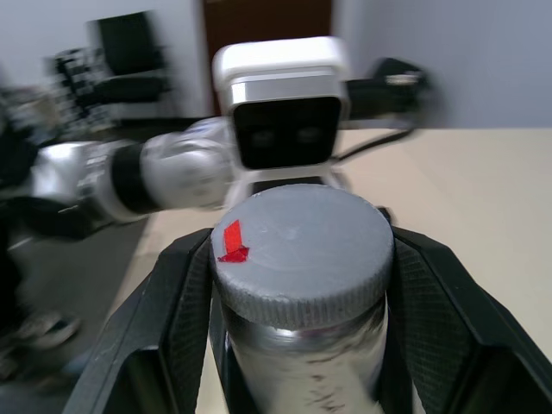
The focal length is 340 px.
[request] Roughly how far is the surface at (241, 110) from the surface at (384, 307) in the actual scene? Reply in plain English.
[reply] They're about 0.082 m apart.
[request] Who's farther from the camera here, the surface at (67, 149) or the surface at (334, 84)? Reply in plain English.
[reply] That's the surface at (67, 149).
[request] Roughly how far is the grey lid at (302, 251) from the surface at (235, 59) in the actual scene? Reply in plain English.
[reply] It comes to 0.082 m.
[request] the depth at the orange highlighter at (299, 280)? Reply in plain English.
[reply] No orange highlighter in view, so I can't say.
